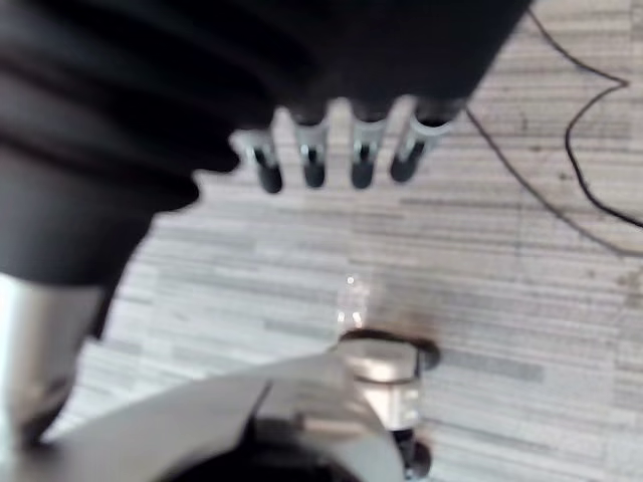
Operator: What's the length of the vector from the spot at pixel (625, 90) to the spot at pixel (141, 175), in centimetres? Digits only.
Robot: 75.5
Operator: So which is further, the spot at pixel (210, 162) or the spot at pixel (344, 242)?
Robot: spot at pixel (344, 242)
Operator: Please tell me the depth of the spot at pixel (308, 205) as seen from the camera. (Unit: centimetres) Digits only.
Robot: 65.2
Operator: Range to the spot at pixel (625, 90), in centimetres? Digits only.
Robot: 50.1
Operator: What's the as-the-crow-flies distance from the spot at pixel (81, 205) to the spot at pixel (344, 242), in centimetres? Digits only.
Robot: 52.3
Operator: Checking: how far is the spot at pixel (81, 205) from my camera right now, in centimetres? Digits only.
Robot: 11.6
